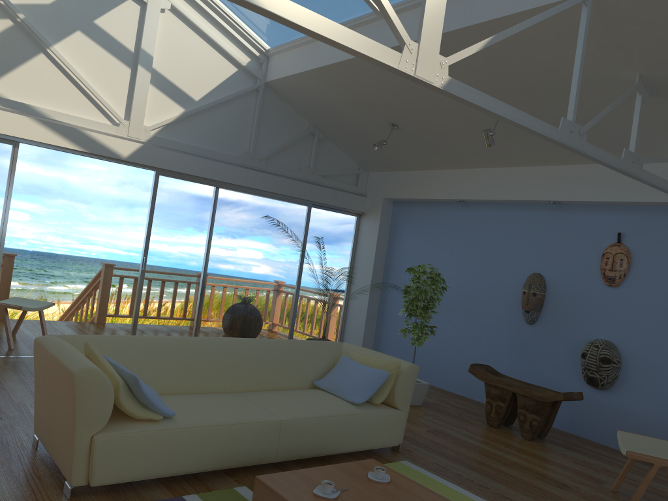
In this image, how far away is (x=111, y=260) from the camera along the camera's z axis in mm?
12113

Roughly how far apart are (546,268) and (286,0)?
4473 mm

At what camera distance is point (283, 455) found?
3.49 m

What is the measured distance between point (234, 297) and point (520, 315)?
10.5 feet

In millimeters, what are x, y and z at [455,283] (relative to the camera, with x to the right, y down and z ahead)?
(1424, 386, 6771)

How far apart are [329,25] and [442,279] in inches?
147

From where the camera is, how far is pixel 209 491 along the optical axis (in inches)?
122

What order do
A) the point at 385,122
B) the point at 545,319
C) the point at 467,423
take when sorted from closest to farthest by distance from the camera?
the point at 467,423
the point at 545,319
the point at 385,122

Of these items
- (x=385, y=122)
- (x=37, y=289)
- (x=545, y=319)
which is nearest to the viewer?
(x=545, y=319)

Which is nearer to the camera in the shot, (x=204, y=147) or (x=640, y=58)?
(x=640, y=58)

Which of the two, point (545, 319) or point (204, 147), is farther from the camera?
point (204, 147)

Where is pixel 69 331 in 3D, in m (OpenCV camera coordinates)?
(-3.20, 0.97, 7.00)

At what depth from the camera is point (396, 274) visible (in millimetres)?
7536

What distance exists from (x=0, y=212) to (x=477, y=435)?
4.69 meters

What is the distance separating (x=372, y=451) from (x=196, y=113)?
4.07 meters

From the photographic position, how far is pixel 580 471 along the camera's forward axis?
14.3ft

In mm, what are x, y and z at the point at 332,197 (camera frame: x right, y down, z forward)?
(-21, -686, 7461)

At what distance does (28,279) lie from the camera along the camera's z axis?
11.4 metres

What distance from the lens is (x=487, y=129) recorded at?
5.29 meters

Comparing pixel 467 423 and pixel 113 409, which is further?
pixel 467 423

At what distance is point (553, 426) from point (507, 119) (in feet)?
12.0

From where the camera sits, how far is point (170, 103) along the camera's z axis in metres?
6.13

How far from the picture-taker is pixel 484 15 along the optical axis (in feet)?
14.3
